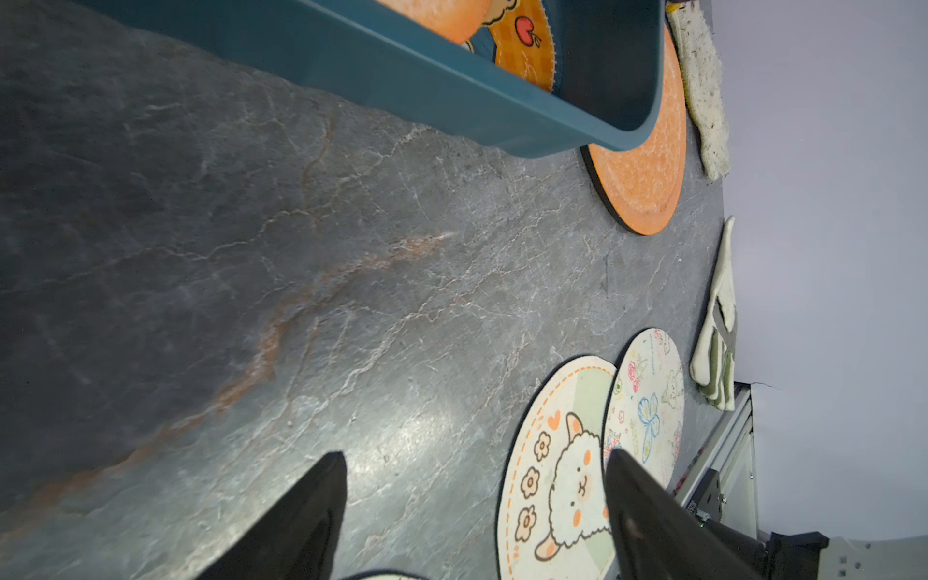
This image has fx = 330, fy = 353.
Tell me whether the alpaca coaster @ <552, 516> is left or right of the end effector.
right
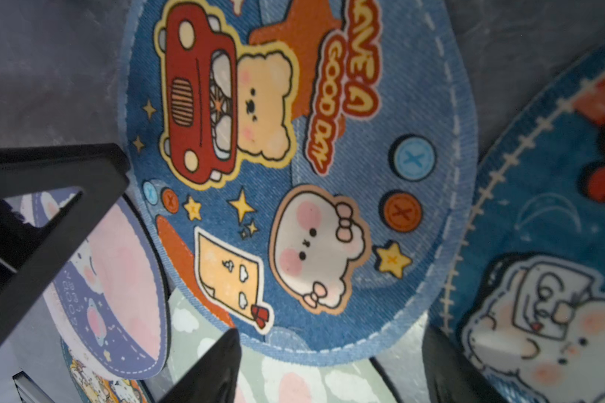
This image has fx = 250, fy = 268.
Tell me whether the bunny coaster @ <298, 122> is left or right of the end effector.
left
